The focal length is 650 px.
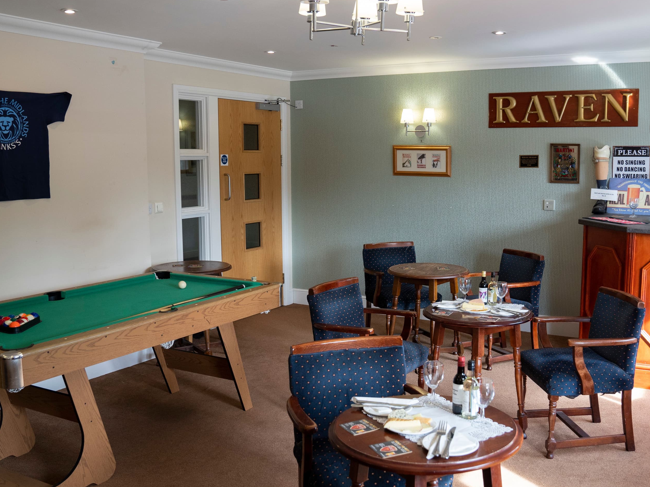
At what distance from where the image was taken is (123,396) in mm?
4630

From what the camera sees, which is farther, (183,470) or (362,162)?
(362,162)

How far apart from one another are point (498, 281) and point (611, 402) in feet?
3.71

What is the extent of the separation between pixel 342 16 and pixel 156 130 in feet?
6.87

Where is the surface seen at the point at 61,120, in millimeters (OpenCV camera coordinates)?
(-1823, -852, 4704)

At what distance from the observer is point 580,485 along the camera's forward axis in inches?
123

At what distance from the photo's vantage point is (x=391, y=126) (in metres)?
6.54

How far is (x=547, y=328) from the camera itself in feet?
18.6

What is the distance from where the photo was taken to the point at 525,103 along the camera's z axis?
227 inches

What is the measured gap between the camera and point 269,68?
6614mm

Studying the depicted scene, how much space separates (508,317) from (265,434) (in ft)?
5.28

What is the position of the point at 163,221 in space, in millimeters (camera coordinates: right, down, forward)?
(-1365, -188, 5675)

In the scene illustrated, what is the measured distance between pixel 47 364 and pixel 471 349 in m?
3.27

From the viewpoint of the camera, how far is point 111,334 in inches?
123

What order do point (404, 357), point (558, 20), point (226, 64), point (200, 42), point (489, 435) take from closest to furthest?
point (489, 435)
point (404, 357)
point (558, 20)
point (200, 42)
point (226, 64)

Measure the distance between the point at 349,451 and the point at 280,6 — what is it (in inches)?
111

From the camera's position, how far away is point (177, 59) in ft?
18.6

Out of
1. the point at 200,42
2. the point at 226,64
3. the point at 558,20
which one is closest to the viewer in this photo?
the point at 558,20

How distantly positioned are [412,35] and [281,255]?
3.09 meters

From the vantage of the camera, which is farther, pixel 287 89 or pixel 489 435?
pixel 287 89

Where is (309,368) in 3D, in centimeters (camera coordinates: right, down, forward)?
(-6, 51, 267)

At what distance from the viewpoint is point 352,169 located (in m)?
6.80

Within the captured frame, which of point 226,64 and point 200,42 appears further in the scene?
point 226,64
